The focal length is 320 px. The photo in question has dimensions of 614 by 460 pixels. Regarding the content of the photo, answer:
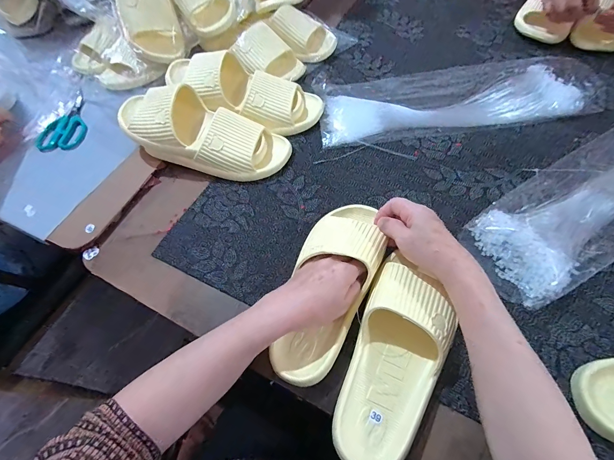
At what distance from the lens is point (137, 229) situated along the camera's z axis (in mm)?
494

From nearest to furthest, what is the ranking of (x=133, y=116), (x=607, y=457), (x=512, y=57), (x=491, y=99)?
(x=607, y=457) < (x=133, y=116) < (x=491, y=99) < (x=512, y=57)

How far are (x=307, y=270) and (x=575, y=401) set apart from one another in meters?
0.316

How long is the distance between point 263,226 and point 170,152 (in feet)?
0.623

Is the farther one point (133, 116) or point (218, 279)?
point (133, 116)

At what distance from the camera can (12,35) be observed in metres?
0.773

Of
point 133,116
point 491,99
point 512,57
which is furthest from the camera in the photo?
point 512,57

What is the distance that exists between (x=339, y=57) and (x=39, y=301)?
88.4 centimetres

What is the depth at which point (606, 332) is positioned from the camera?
37.2 cm

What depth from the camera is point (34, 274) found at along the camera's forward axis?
72.5 cm

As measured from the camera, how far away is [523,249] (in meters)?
0.400

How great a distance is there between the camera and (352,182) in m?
0.506

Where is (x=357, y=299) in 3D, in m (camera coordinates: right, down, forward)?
(0.060, 0.083, 0.377)

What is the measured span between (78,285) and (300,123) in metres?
0.663

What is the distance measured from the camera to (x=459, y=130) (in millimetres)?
547

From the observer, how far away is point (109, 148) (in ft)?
1.890

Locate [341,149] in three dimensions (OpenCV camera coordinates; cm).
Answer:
(5.8, -13.7, 53.9)

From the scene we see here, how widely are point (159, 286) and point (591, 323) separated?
0.554 metres

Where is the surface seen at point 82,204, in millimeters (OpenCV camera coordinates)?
(-358, -41, 513)

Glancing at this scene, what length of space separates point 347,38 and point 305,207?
444 mm

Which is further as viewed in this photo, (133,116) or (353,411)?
(133,116)

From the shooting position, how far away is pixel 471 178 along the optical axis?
49.3 cm

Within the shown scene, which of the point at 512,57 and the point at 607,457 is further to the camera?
the point at 512,57
